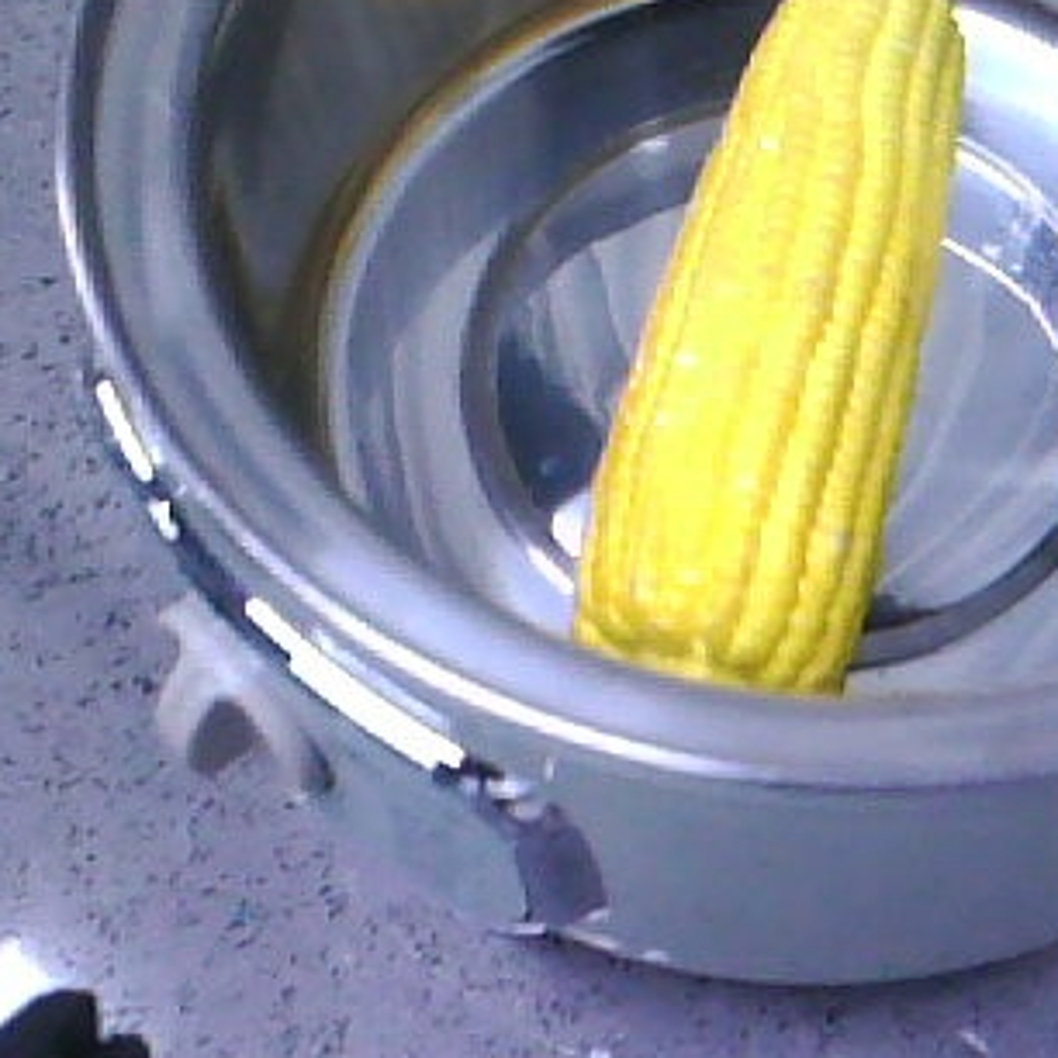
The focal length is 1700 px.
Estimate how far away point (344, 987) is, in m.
0.345
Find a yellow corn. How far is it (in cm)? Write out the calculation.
Position in the image: (793, 312)
Edges: (673, 259), (932, 308)
Span in the image = sqrt((932 - 673)^2 + (308 - 259)^2) = 264 px
Actual span: about 4.7 cm
Depth = focal length * actual span / span in the image = 1700 * 4.7 / 264 = 30.3 cm
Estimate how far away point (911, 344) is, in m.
0.303
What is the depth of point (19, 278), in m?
0.411
